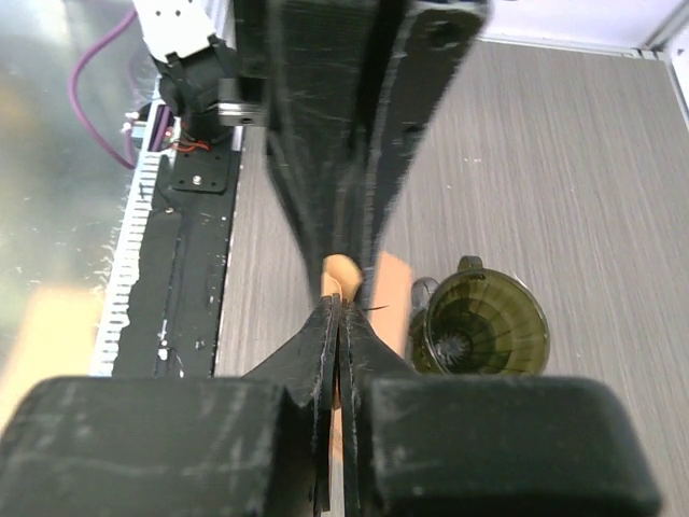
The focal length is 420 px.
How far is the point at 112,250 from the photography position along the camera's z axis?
49.9cm

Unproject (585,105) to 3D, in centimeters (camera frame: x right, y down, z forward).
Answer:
(38.5, -24.6, 67.2)

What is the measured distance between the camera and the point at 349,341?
10.1 centimetres

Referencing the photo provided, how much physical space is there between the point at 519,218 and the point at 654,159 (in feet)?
0.870

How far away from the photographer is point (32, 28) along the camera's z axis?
606 millimetres

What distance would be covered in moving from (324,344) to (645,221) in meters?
0.669

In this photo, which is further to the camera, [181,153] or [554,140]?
[554,140]

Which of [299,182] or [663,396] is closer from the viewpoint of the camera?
[299,182]

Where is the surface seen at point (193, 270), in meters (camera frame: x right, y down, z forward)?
(-0.182, 0.015, 0.501)

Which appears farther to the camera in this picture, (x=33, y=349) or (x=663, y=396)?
(x=663, y=396)

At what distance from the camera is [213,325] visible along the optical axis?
18.93 inches

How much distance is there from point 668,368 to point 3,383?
766 mm

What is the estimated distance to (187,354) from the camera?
46.6 cm

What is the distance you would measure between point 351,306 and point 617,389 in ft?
1.690

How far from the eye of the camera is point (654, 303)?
0.555 meters

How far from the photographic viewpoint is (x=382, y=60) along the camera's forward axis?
111mm

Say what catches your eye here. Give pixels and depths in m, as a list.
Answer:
- dripper (481,324): 0.396 m

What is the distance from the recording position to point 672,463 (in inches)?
18.92
